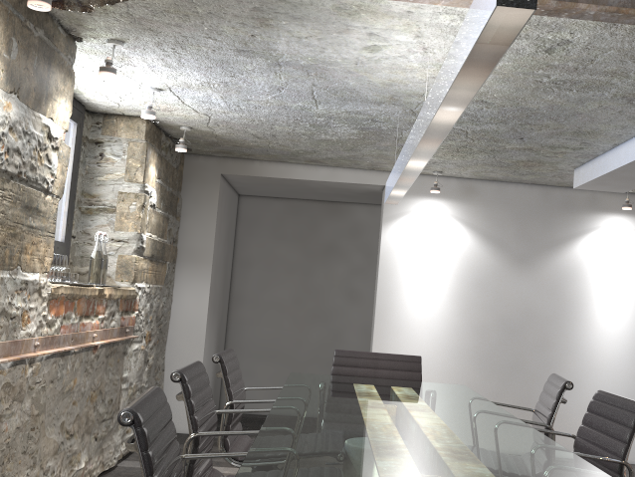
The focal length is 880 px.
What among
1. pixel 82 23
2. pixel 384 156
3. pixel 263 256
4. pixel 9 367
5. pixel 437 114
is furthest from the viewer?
pixel 263 256

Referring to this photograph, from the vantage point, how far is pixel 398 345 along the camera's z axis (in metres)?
6.88

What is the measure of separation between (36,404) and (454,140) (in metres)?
2.92

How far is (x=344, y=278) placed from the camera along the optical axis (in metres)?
8.28

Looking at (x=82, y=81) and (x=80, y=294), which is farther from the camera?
(x=82, y=81)

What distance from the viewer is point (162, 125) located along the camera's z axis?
233 inches

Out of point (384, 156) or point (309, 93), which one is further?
point (384, 156)

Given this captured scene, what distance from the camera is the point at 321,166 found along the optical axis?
6985mm

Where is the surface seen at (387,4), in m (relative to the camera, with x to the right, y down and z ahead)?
(0.25, -0.83, 3.11)

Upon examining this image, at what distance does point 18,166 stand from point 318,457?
1.84m

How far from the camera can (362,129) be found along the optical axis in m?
5.42

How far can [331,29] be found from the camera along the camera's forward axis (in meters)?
3.47

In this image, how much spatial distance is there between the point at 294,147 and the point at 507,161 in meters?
1.50

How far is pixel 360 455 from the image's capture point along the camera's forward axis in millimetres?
2234

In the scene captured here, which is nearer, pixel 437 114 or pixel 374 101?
pixel 437 114

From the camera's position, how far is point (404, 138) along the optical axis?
18.2ft

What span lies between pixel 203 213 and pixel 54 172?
10.4ft

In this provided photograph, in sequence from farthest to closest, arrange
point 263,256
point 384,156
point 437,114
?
point 263,256 > point 384,156 > point 437,114

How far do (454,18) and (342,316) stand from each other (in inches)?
209

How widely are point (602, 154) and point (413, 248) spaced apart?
1908 mm

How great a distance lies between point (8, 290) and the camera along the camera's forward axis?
11.3 ft

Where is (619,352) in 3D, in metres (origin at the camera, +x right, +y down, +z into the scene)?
(2.40, 0.90, 6.85)

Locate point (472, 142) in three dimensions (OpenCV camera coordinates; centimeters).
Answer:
(97, -60, 549)
